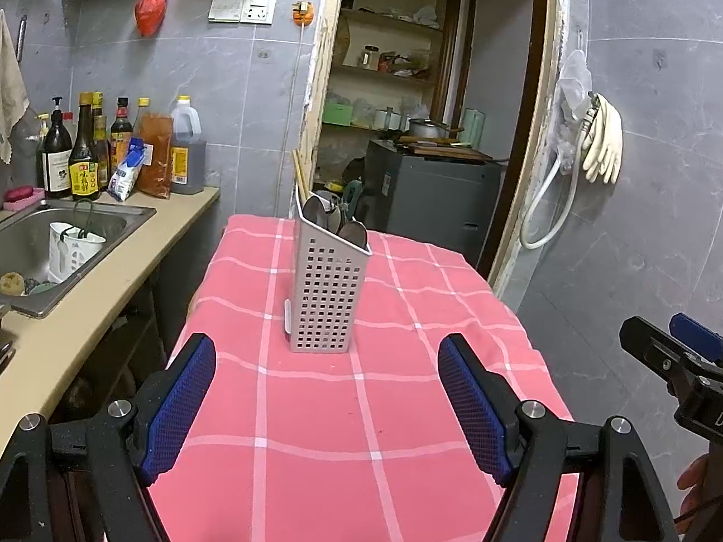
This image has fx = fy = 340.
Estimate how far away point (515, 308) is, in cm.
108.9
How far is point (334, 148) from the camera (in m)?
2.124
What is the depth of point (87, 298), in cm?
37.2
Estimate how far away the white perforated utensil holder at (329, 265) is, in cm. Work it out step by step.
Actual size ≈ 6.9 cm
Edge pixels: (295, 272), (363, 278)
Size in the image = √((363 - 295)² + (278 - 272)²) = 68 px
Distance = focal length · actual size / size in the image = 340 · 6.9 / 68 = 34.5 cm
